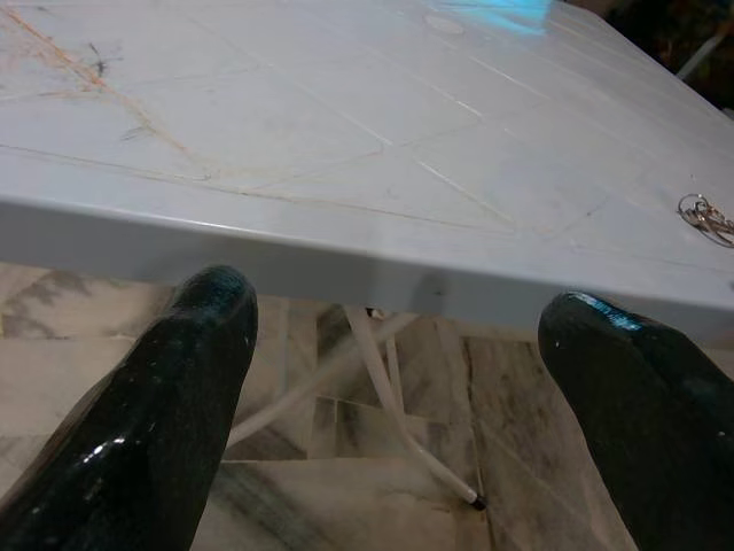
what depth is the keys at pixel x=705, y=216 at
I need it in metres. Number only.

0.362

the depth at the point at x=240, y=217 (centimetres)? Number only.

21.7

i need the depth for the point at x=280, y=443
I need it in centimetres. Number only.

87.6

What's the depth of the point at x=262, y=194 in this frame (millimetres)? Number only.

240

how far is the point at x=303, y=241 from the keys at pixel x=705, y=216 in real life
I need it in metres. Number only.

0.330

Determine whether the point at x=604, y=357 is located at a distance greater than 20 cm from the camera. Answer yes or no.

no

